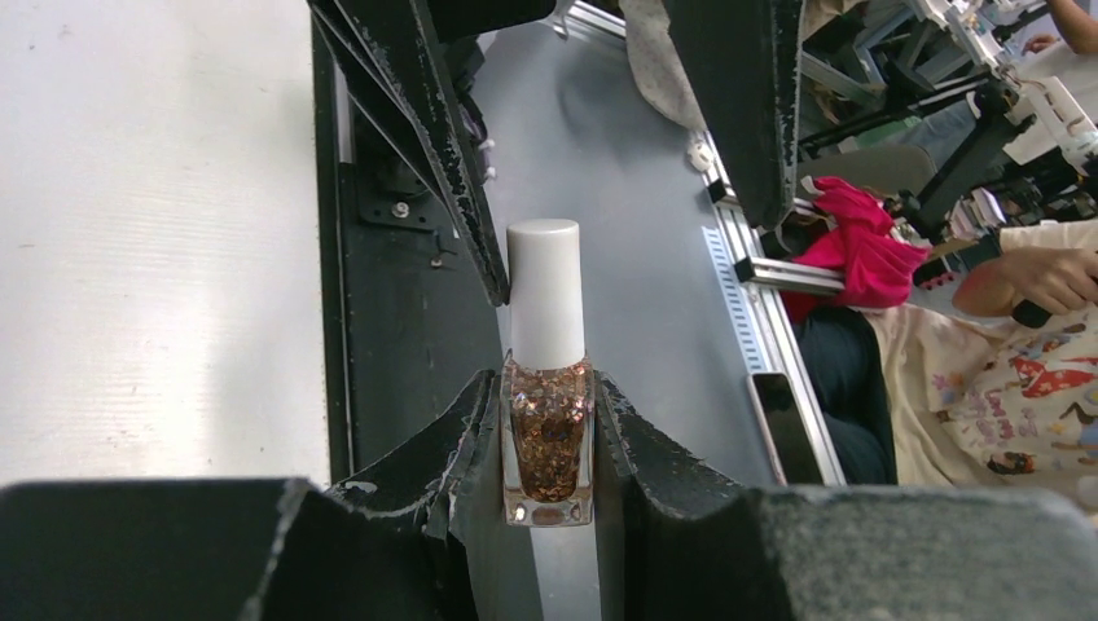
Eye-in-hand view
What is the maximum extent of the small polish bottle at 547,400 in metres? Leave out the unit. 0.070
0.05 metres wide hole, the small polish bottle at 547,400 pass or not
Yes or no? Yes
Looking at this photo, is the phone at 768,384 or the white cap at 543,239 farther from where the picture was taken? phone
